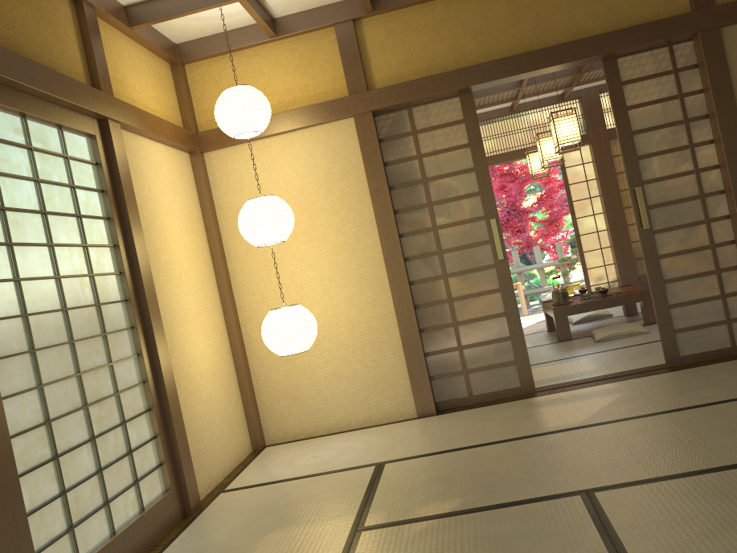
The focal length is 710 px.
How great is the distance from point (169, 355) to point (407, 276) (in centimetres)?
180

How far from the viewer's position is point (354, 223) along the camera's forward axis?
17.0ft

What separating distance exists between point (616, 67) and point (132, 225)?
11.4 ft

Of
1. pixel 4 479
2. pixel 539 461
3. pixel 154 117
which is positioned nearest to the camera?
pixel 4 479

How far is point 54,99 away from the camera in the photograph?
3.41 meters

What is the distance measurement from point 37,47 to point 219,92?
1923mm

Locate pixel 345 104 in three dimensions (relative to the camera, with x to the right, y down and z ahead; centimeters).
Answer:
(-16, -123, 510)

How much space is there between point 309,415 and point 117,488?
2047 mm

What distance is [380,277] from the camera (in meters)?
5.18

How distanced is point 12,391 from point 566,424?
113 inches

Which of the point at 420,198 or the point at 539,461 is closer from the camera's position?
the point at 539,461

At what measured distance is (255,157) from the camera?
207 inches

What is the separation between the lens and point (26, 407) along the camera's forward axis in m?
2.83

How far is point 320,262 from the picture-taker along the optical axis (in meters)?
5.23

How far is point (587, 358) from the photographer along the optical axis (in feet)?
19.7

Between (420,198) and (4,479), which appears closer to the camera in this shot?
(4,479)

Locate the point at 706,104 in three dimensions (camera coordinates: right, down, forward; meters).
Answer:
(2.37, -1.21, 4.98)

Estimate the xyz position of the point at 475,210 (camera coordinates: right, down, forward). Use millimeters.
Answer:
(782, -479, 5205)

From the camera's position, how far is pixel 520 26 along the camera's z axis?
16.4 feet

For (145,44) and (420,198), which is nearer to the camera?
(145,44)

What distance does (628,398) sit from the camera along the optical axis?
439cm

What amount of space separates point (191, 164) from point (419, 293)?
1.92 m

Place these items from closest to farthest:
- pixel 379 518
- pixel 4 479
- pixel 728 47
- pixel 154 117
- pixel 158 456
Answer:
pixel 4 479, pixel 379 518, pixel 158 456, pixel 154 117, pixel 728 47
